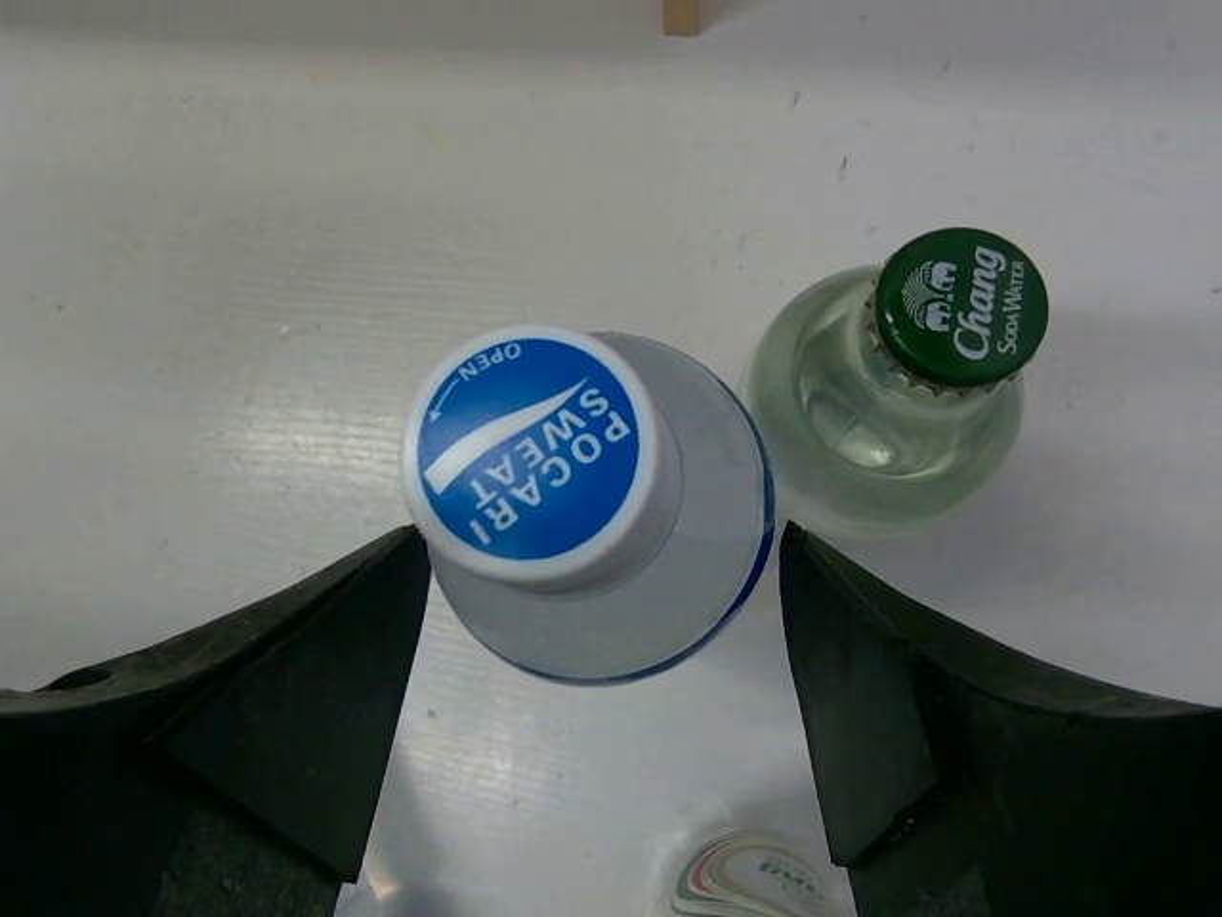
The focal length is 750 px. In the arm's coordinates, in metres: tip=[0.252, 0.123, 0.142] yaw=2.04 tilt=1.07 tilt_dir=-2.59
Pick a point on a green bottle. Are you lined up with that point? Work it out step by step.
Green bottle: pixel (884, 386)
Where the gripper would land if lowered vertically: (599, 547)
Error right in the image ~ 0.053 m
Error up in the image ~ 0.028 m
Image right, in the arm's axes = (cos(yaw), sin(yaw)) = (cos(2.04), sin(2.04)) = (-0.452, 0.892)
Image up, in the arm's axes = (-sin(yaw), cos(yaw)) = (-0.892, -0.452)
Move = error right * image right + error up * image up = 0.053 * (-0.452, 0.892) + 0.028 * (-0.892, -0.452) = (-0.049, 0.035) m
New position = tip + move = (0.252, 0.123) + (-0.049, 0.035) = (0.203, 0.158) m
Distance to move = sqrt((-0.049)**2 + 0.035**2) = 0.060 m
Lined up (within 0.02 m)? 0.060 >= 0.02, so no
